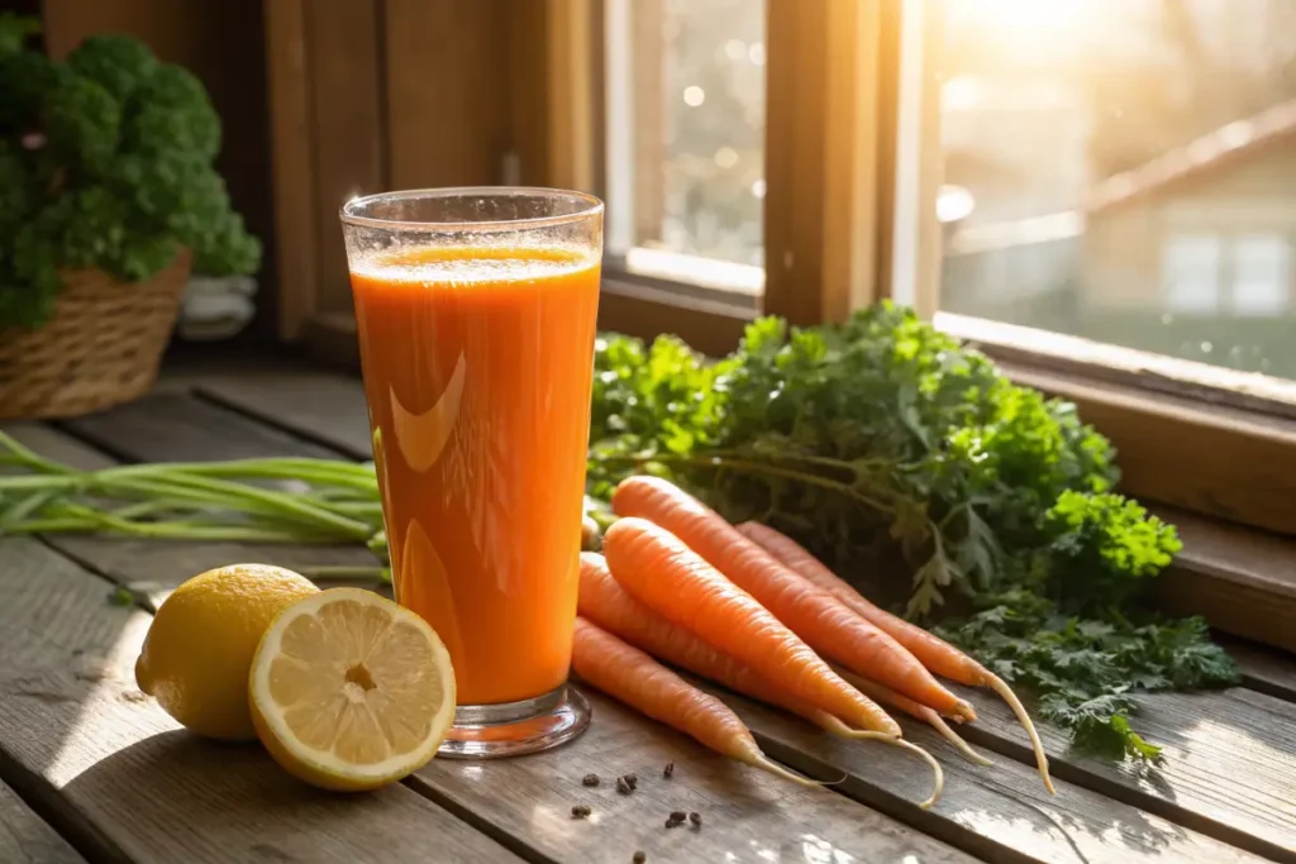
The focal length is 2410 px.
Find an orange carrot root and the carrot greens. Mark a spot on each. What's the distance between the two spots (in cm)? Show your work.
Orange carrot root: pixel (784, 591), depth ≈ 74.2 cm
Carrot greens: pixel (920, 496), depth ≈ 77.4 cm
Difference in the image plane ≈ 5.4 cm
Depth difference = 77.4 - 74.2 = 3.2 cm
Total distance = sqrt(difference in the image plane^2 + depth difference^2) = sqrt(5.4^2 + 3.2^2) = 6.3 cm
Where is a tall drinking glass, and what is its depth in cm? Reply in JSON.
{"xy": [482, 437], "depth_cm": 66.8}
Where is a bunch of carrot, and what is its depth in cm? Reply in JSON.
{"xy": [754, 633], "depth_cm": 70.7}
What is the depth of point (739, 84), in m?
1.036
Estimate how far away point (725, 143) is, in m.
1.054
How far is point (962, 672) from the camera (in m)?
0.710
